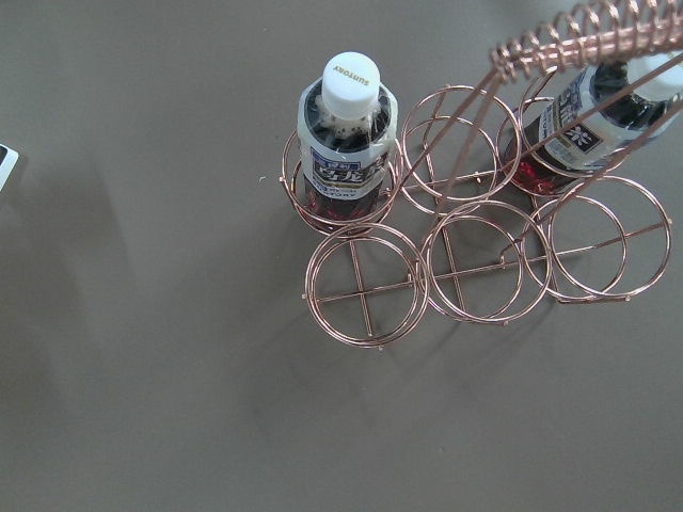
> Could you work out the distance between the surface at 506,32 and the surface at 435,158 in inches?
5.8 inches
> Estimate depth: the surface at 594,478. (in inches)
17.0 inches
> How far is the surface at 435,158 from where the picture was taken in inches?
18.5 inches
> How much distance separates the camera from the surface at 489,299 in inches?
17.8 inches
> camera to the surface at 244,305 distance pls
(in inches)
17.8 inches
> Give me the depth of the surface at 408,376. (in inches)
17.5 inches
